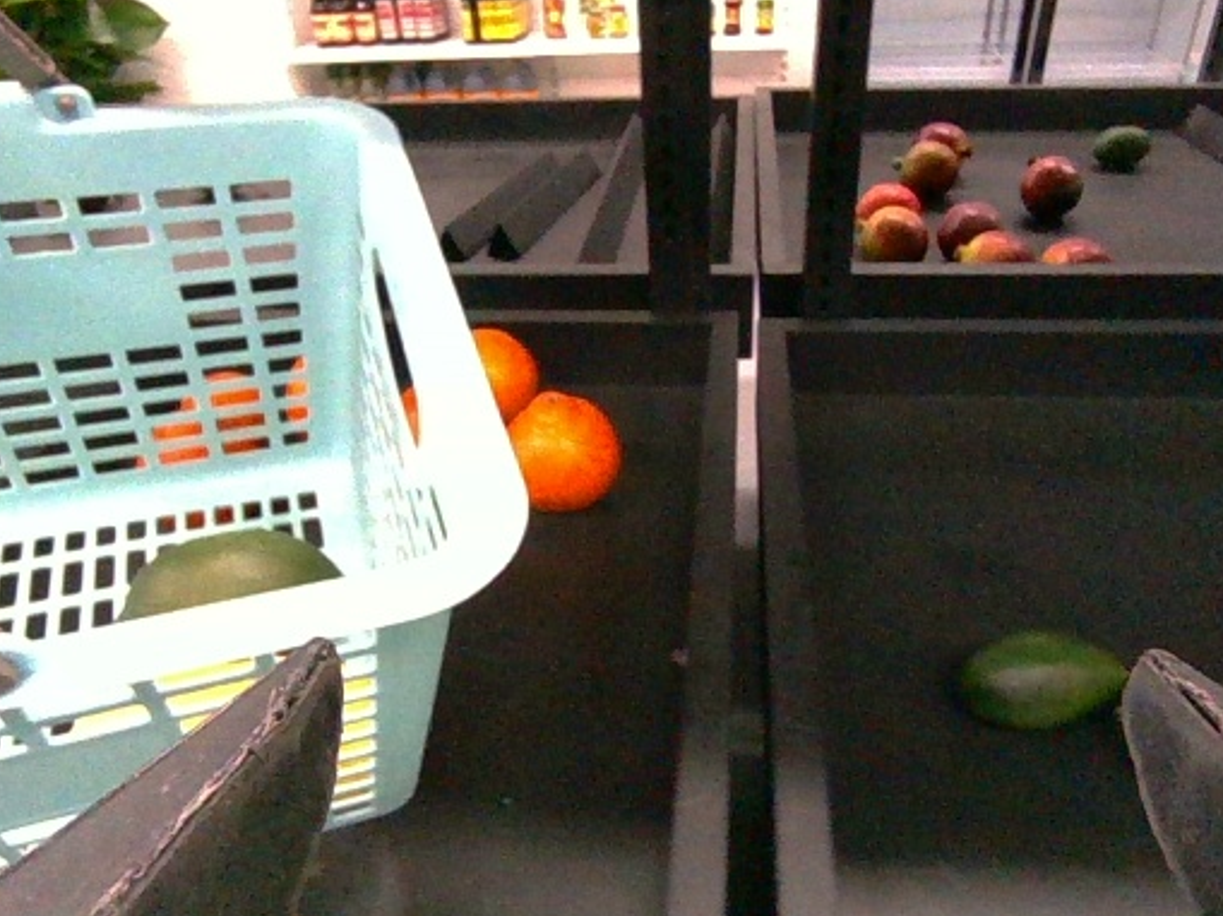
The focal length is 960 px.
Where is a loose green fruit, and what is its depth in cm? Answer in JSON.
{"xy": [1041, 679], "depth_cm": 55.1}
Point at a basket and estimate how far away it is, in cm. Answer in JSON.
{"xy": [198, 431], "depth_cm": 48.5}
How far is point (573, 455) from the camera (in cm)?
52.4
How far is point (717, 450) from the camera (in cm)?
64.9
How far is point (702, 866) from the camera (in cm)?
41.0
